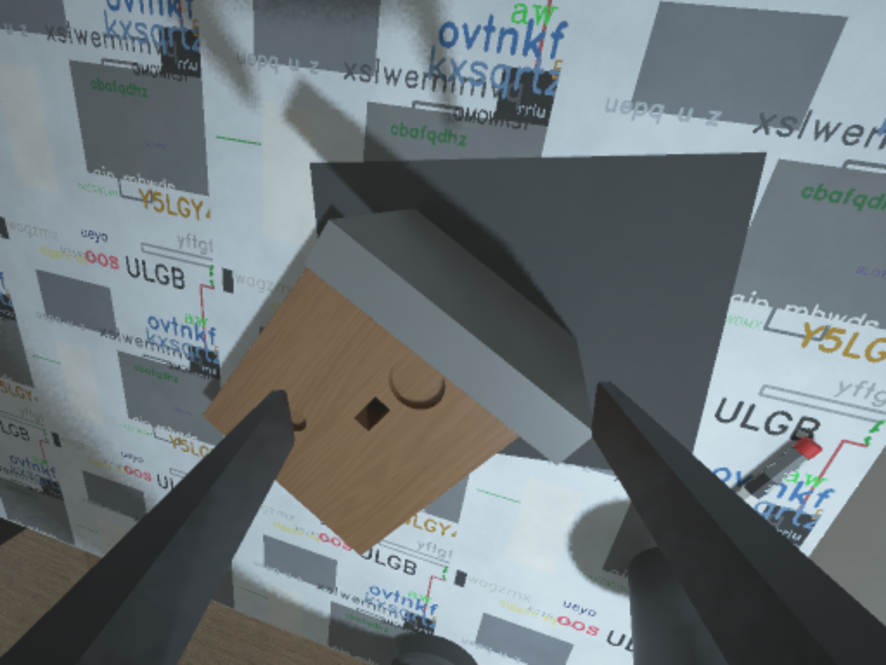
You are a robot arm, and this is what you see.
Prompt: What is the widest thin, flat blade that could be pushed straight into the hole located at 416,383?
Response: 4.1 cm.

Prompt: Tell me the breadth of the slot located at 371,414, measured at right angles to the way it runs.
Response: 1.5 cm.

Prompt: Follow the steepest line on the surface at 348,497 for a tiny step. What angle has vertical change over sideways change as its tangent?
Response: 0°.

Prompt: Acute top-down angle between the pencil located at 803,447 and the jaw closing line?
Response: 60°.

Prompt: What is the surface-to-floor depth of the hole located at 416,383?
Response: 0.7 cm.

